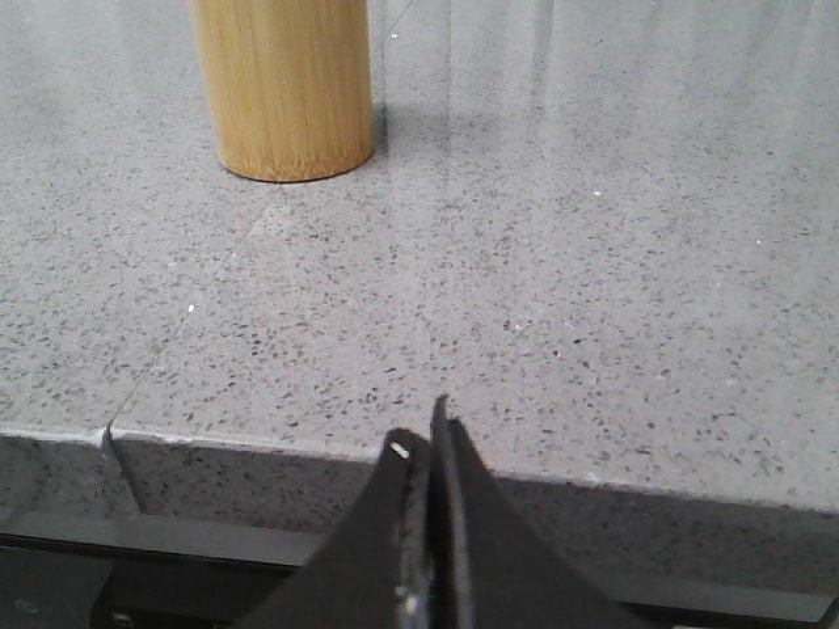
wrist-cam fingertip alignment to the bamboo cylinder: 2.4 inches left and 2.7 inches up.
